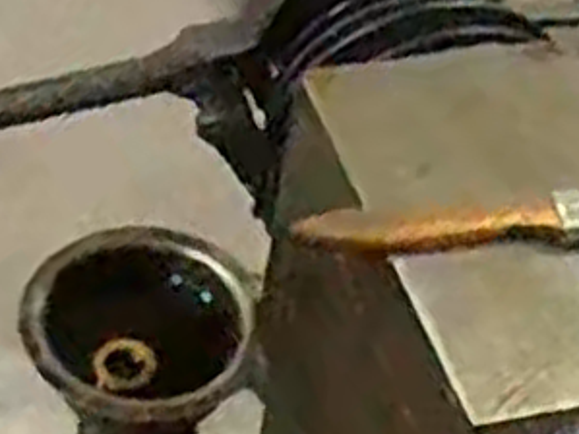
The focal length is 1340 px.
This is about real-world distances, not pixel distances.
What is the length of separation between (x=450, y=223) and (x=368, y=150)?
54mm

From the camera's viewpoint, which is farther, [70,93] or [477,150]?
[70,93]

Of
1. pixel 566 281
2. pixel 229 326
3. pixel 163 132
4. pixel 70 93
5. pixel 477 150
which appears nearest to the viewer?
pixel 566 281

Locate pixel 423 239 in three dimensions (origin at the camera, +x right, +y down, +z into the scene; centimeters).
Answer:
(4.5, 0.8, 45.4)

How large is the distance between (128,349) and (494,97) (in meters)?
0.305

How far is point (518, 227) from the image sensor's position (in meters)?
0.467

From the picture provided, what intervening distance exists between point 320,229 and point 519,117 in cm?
11.8

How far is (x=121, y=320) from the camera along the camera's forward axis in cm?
75.8

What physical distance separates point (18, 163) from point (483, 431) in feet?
4.327

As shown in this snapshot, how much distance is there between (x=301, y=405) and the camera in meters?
0.596

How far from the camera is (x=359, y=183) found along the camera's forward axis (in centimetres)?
48.5

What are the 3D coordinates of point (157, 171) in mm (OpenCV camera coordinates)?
(-165, -57, 1682)

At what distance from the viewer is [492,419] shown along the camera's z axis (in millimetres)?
419

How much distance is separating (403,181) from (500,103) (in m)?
0.060

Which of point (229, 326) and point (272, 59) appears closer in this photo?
point (272, 59)

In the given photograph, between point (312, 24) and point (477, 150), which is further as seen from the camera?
point (312, 24)

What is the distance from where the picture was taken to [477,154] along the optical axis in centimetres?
51.5

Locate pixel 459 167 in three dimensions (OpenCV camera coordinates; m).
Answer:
(0.064, -0.018, 0.510)

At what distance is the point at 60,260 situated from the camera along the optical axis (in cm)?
76.8

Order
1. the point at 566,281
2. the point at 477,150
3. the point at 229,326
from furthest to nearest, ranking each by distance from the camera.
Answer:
the point at 229,326, the point at 477,150, the point at 566,281

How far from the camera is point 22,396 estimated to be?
1.637 m

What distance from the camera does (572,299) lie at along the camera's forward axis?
46.2 cm
